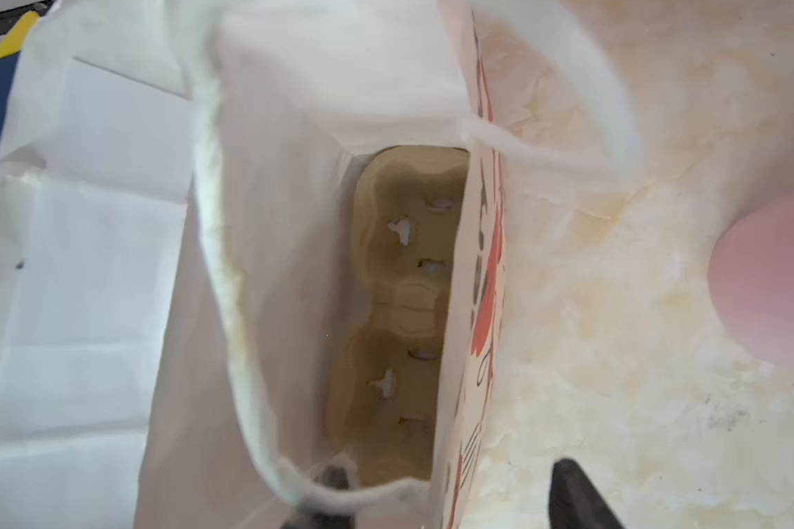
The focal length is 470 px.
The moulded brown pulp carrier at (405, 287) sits 33.5 centimetres from the camera.
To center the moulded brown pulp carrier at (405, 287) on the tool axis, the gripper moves 2.6 centimetres left and 10.4 centimetres down.
